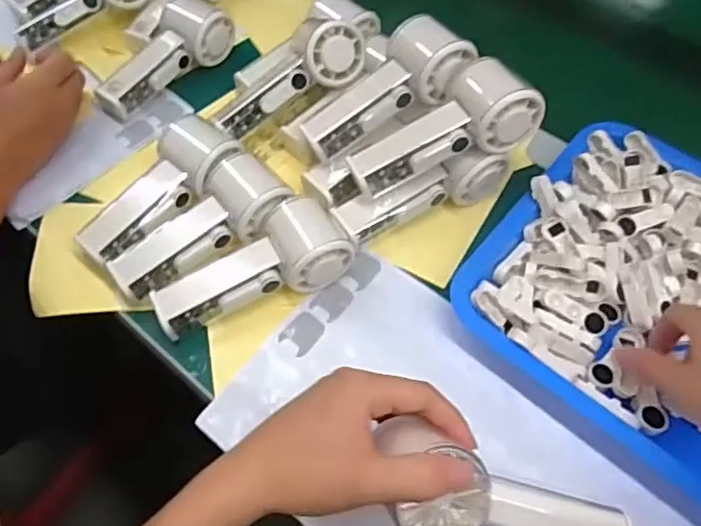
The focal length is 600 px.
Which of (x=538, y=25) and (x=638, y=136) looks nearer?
(x=638, y=136)

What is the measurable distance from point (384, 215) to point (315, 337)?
115mm

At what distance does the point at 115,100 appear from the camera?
0.549 meters

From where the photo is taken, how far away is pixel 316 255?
447mm

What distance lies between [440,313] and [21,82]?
40.0 cm

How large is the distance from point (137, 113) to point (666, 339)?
486mm

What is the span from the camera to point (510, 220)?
19.70 inches

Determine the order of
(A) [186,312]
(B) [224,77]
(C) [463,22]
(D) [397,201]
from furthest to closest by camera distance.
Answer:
1. (C) [463,22]
2. (B) [224,77]
3. (D) [397,201]
4. (A) [186,312]

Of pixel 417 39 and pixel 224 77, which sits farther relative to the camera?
pixel 224 77

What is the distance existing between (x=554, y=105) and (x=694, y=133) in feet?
0.571

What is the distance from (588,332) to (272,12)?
48.3 centimetres

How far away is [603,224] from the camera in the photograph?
498 millimetres

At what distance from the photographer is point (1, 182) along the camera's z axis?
0.479 m

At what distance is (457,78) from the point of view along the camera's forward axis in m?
0.486

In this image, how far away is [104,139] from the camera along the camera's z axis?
552 mm

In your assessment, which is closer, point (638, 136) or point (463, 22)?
point (638, 136)

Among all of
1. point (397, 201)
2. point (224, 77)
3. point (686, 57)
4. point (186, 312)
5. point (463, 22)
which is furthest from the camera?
point (463, 22)

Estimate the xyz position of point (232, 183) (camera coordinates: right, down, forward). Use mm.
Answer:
(-96, -65, 479)

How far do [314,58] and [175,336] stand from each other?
26.9cm

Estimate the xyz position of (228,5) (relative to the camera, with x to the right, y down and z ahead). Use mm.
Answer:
(-143, -302, 676)

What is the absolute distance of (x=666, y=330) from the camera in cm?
43.4

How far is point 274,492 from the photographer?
1.007 ft

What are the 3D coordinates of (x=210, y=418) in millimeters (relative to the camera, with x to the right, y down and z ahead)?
(-100, 110, 429)
